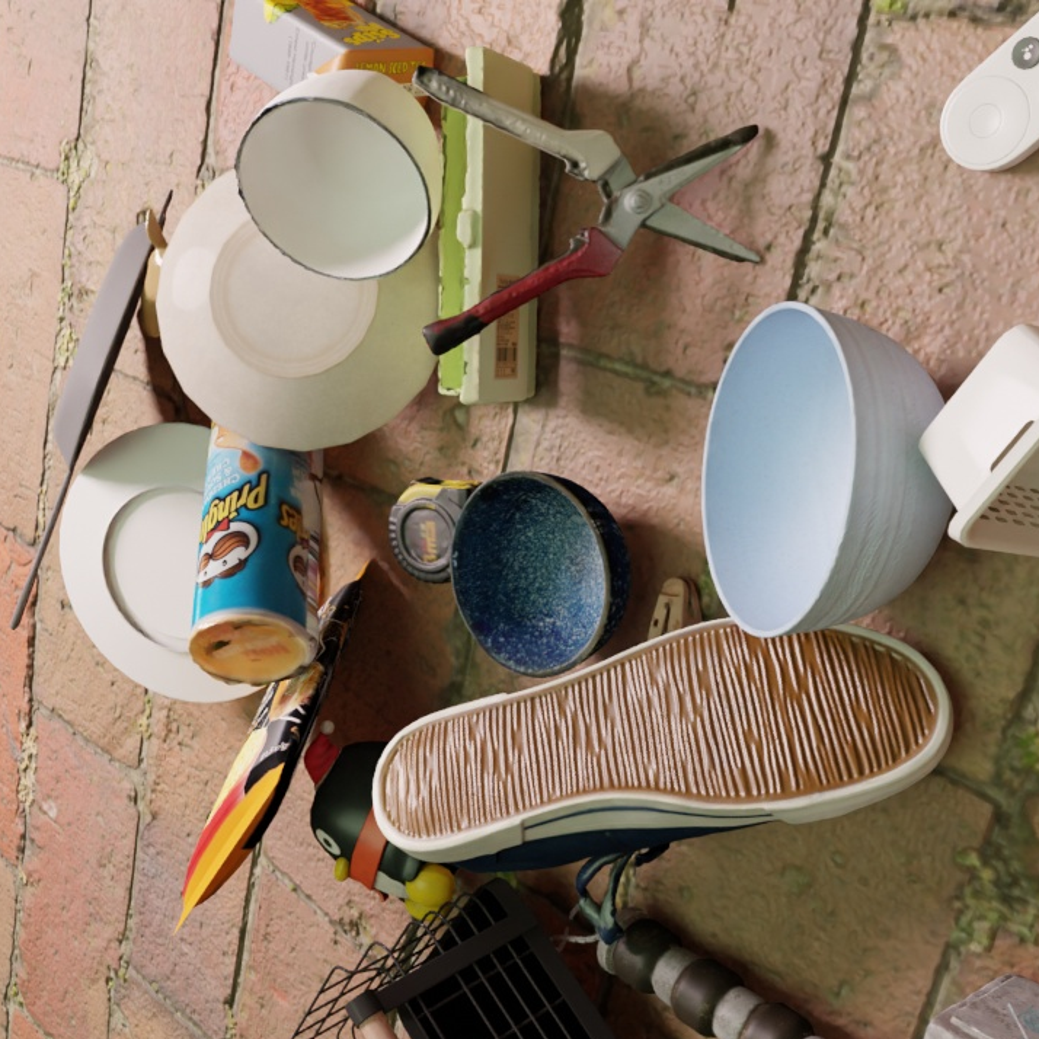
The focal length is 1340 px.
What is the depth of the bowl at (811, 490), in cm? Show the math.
Edge pixels: (800, 302), (800, 632)
Physical size ≈ 14.8 cm
Apparent size = 632 − 302 = 330 px
Distance = focal length × physical size / apparent size = 1340 × 14.8 / 330 = 60.1 cm
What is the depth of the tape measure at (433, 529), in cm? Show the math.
Edge pixels: (446, 479), (416, 580)
Physical size ≈ 6.5 cm
Apparent size = √((446 − 416)² + (580 − 479)²) = 105 px
Distance = focal length × physical size / apparent size = 1340 × 6.5 / 105 = 83.0 cm
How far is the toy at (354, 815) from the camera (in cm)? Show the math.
Edge pixels: (321, 726), (427, 919)
Physical size ≈ 13.8 cm
Apparent size = √((427 − 321)² + (919 − 726)²) = 220 px
Distance = focal length × physical size / apparent size = 1340 × 13.8 / 220 = 84.1 cm
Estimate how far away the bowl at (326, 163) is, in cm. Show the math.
Edge pixels: (338, 70), (338, 279)
Physical size ≈ 11.8 cm
Apparent size = 279 − 70 = 209 px
Distance = focal length × physical size / apparent size = 1340 × 11.8 / 209 = 75.7 cm
